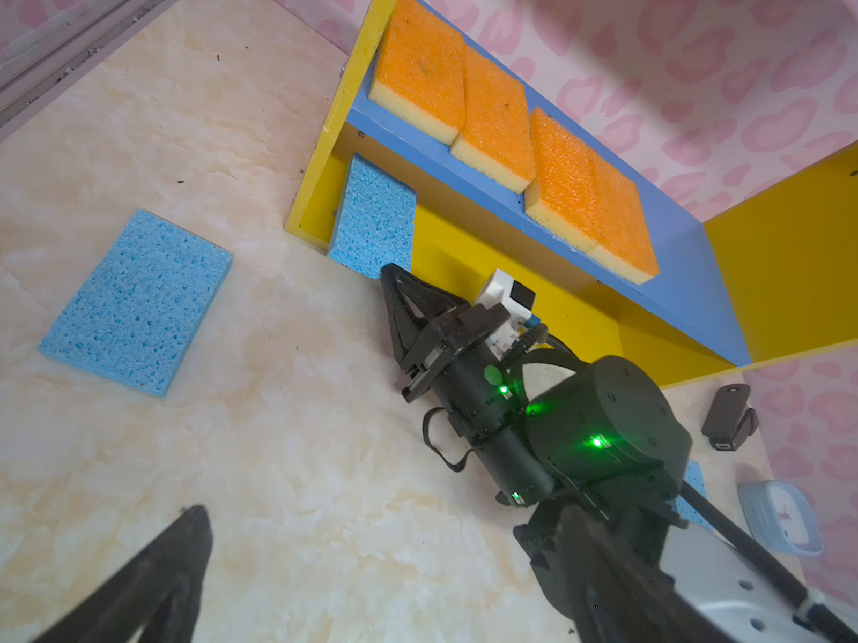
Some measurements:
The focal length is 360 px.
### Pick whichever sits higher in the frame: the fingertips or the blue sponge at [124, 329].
The blue sponge at [124, 329]

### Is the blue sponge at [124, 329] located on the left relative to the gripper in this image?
Yes

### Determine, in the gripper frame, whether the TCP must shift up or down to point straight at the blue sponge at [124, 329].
down

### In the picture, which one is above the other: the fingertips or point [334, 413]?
Point [334, 413]

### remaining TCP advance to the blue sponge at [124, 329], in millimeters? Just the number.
160

